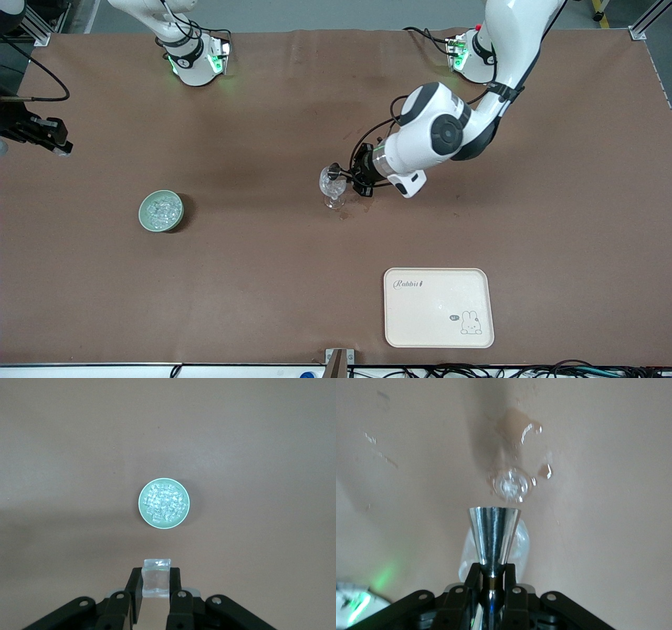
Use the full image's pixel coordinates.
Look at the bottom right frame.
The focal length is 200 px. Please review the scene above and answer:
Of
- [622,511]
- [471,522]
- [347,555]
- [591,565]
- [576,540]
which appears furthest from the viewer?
[347,555]

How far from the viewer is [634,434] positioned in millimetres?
284

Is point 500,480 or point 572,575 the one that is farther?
point 572,575

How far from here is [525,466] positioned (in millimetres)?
339

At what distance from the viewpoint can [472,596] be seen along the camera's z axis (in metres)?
0.124

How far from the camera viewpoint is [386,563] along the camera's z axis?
58.0cm

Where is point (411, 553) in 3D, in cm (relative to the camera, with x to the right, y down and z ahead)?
(-24.9, 12.5, 53.5)

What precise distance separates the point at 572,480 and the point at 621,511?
0.109 m

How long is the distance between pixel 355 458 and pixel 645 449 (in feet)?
1.631

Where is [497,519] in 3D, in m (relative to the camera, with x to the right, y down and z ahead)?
(-0.006, 0.009, 0.136)

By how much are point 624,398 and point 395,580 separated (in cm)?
72.4

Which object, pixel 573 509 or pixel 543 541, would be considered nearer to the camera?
pixel 573 509

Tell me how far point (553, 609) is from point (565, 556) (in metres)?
0.368

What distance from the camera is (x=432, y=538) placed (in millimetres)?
484

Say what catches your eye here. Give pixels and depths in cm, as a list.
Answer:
- jigger (494, 532): 13.8 cm

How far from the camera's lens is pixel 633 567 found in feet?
1.424

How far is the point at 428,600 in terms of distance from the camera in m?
0.108

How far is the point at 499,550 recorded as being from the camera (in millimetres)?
143
